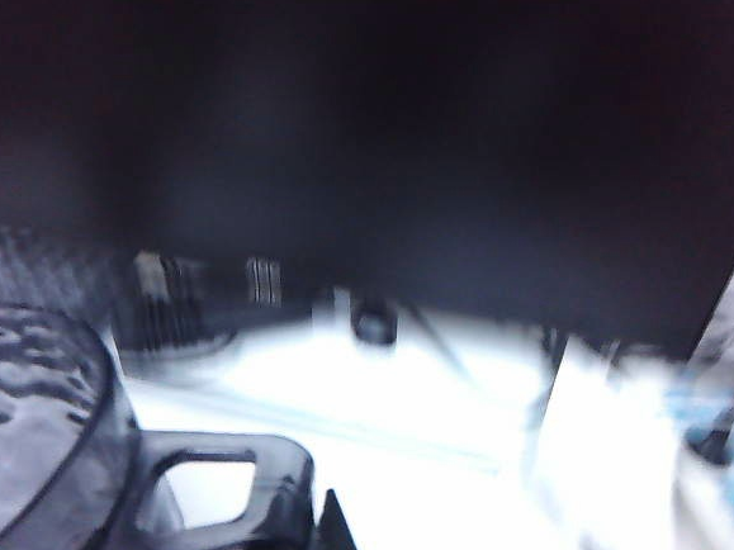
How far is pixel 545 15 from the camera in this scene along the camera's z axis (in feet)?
0.876

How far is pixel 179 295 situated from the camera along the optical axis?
1.536ft

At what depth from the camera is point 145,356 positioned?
42.9cm

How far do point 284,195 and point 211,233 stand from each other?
6.3 centimetres

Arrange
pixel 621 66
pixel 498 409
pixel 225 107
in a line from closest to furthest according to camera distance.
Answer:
pixel 621 66 → pixel 225 107 → pixel 498 409

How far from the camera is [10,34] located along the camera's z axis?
1.062ft

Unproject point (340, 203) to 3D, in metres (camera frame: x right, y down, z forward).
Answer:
(-0.016, -0.043, 0.344)

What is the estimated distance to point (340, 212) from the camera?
34.8cm

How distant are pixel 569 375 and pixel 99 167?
0.372 metres

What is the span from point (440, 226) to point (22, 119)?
26.4 centimetres

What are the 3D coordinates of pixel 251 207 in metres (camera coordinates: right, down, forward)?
(-0.072, -0.042, 0.359)

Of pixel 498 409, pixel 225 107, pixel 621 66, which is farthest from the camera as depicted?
pixel 498 409

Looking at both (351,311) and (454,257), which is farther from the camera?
(351,311)

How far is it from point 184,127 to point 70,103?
0.233 ft

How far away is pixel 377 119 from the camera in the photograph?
1.017 ft

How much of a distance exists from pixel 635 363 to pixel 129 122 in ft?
1.507

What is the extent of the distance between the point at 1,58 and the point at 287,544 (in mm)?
361

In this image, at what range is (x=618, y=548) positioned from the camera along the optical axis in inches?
14.09

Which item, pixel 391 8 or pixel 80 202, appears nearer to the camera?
pixel 391 8

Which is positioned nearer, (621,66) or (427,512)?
(621,66)

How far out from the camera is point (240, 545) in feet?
0.269

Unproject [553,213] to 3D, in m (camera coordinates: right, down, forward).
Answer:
(0.103, -0.034, 0.321)

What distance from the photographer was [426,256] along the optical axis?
13.93 inches
